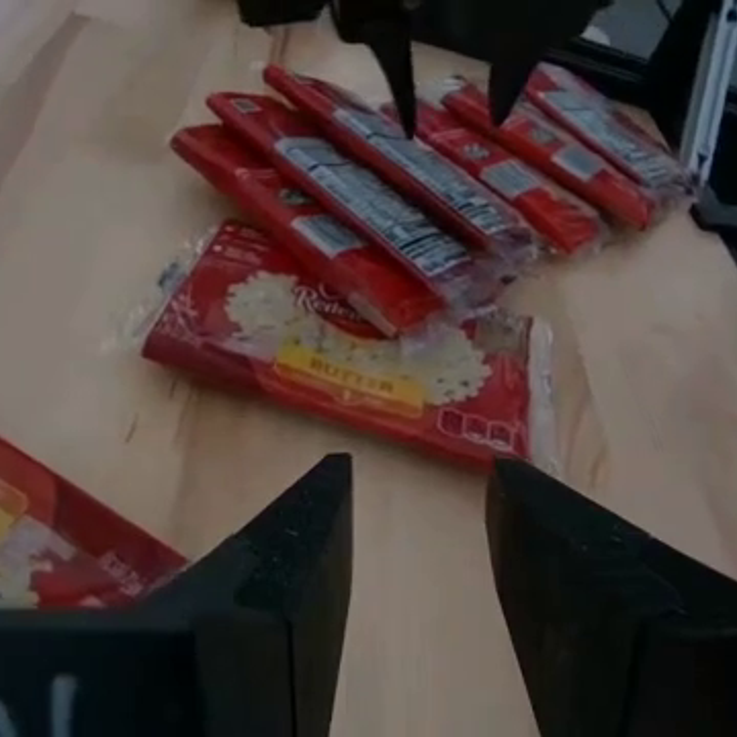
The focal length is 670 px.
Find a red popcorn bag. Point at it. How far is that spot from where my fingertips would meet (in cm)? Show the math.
Where the fingertips would meet: at (430, 490), depth ≈ 11.0 cm
Red popcorn bag: at (252, 326), depth ≈ 26.9 cm
Forward = object depth - fingertip depth = 26.9 - 11.0 = 15.9 cm
Right of the fingertips ≈ -5.7 cm
Down from the fingertips ≈ -3.9 cm
Total distance = √(forward² + right² + down²) = √(15.9² + (-5.7)² + (-3.9)²) = 17.3 cm
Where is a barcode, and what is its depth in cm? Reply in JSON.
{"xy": [320, 228], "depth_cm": 30.0}
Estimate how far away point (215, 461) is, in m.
0.241
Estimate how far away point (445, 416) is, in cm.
26.2
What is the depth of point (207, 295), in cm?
27.3
